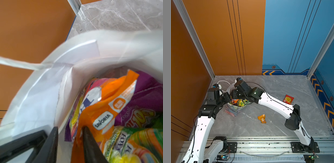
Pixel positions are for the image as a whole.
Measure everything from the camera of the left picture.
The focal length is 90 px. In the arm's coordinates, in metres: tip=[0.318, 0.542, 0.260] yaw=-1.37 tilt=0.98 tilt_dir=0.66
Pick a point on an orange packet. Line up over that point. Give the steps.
Orange packet: at (102, 113)
Going straight down, the gripper lands at: (113, 123)
Gap right in the image: about 0.034 m, ignoring height (the point only appears left of the landing spot because of the viewpoint)
Gap up in the image: about 0.017 m
Image right, in the arm's axes = (cos(yaw), sin(yaw)) = (cos(-1.37), sin(-1.37)) = (0.199, -0.980)
Image up, in the arm's axes = (-sin(yaw), cos(yaw)) = (0.980, 0.199)
Move = gap right * image right + gap up * image up = 0.034 * (0.199, -0.980) + 0.017 * (0.980, 0.199) = (0.023, -0.030) m
New position = tip + move = (0.318, 0.542) + (0.023, -0.030) = (0.341, 0.512) m
Distance to move = sqrt(0.023^2 + (-0.030)^2) = 0.038 m
Lined up to begin with (within 0.02 m)? 0.038 >= 0.02, so no
